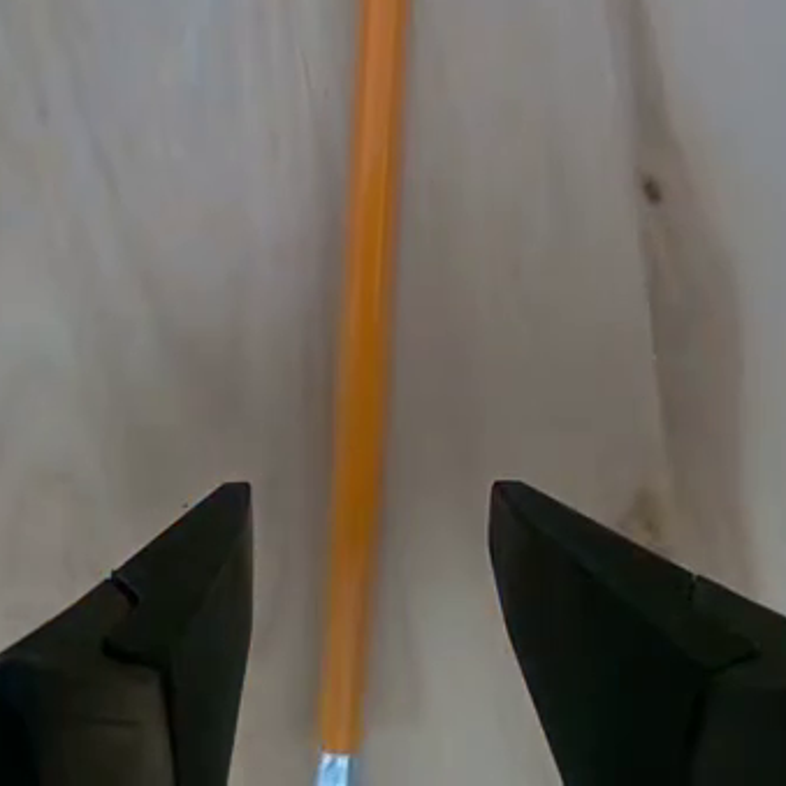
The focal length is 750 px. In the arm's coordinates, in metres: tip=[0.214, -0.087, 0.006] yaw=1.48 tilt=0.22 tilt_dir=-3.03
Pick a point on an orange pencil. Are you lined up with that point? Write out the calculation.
Orange pencil: at (374, 330)
Where the gripper would land: (369, 467)
Gap right in the picture ≈ 0.001 m
Gap up in the picture ≈ 0.024 m
Picture right, in the arm's axes = (cos(yaw), sin(yaw)) = (cos(1.48), sin(1.48)) = (0.091, 0.996)
Picture up, in the arm's axes = (-sin(yaw), cos(yaw)) = (-0.996, 0.091)
Move = gap right × picture right + gap up × picture up = 0.001 × (0.091, 0.996) + 0.024 × (-0.996, 0.091) = (-0.024, 0.003) m
New position = tip + move = (0.214, -0.087) + (-0.024, 0.003) = (0.190, -0.084) m
Distance to move = √((-0.024)² + 0.003²) = 0.024 m
Lined up (within 0.02 m)? 0.024 ≥ 0.02, so no
